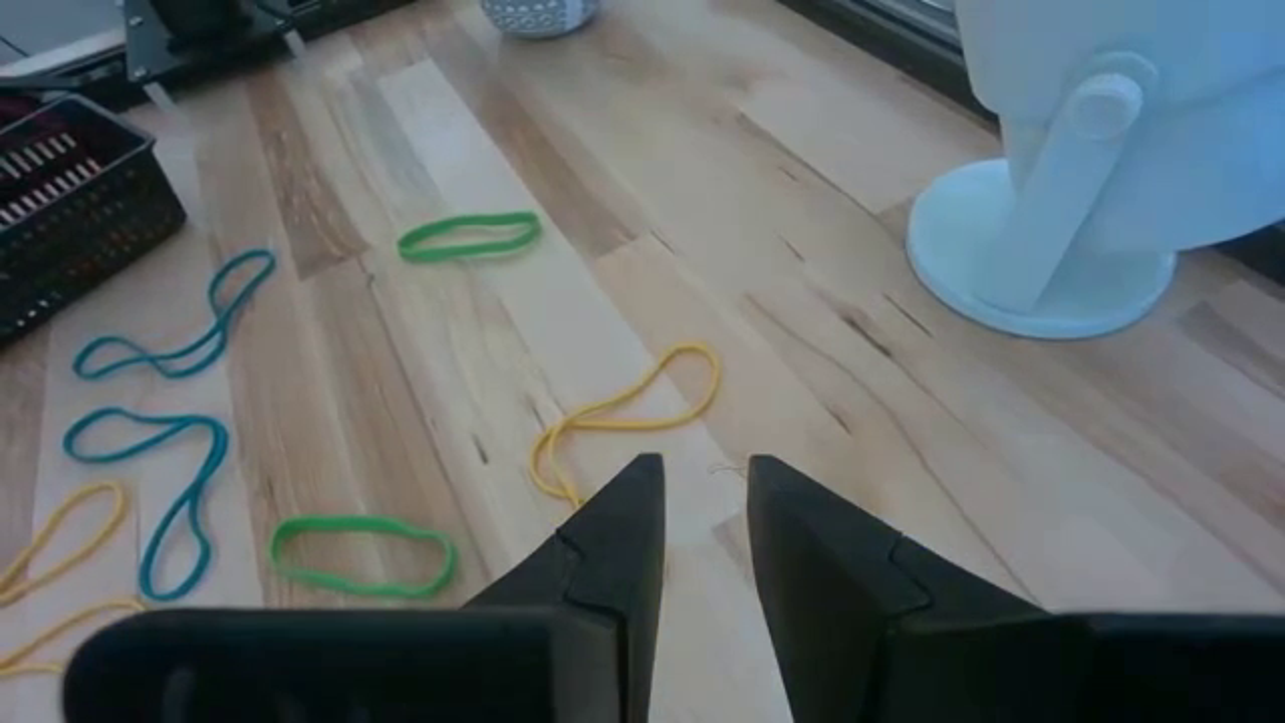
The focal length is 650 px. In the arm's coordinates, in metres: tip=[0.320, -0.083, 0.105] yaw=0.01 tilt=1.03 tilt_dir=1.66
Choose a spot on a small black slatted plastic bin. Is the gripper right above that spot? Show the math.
Small black slatted plastic bin: pixel (91, 209)
Going straight down, the gripper lands at: (728, 662)
Error right in the picture ≈ -0.320 m
Error up in the picture ≈ 0.224 m
Picture right, in the arm's axes = (cos(yaw), sin(yaw)) = (cos(0.01), sin(0.01)) = (1.000, 0.010)
Picture up, in the arm's axes = (-sin(yaw), cos(yaw)) = (-0.010, 1.000)
Move = error right * picture right + error up * picture up = -0.320 * (1.000, 0.010) + 0.224 * (-0.010, 1.000) = (-0.322, 0.221) m
Goal = tip + move = (0.320, -0.083) + (-0.322, 0.221) = (-0.002, 0.138) m
Distance to move = sqrt((-0.322)^2 + 0.221^2) = 0.391 m
Lined up (within 0.02 m)? 0.391 >= 0.02, so no
